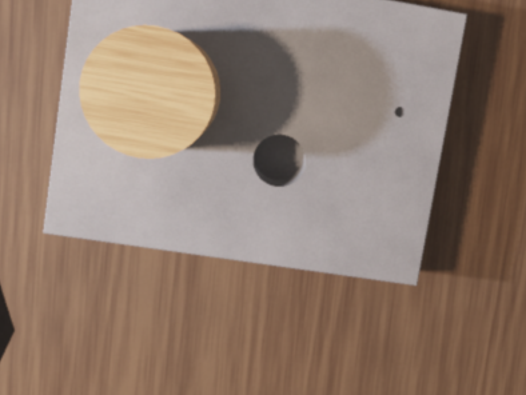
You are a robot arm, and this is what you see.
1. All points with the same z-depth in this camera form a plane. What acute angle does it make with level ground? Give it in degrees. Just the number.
9
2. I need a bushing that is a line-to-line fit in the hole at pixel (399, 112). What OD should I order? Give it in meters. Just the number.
0.005
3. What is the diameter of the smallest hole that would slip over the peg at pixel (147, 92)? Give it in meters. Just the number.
0.054
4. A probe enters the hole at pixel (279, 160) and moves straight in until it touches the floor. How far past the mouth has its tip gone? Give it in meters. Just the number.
0.026
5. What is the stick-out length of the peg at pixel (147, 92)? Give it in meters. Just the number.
0.045
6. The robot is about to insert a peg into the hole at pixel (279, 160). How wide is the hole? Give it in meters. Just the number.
0.025
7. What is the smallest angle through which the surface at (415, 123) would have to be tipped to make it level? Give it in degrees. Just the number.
0
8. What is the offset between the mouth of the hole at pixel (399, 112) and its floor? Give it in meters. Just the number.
0.005
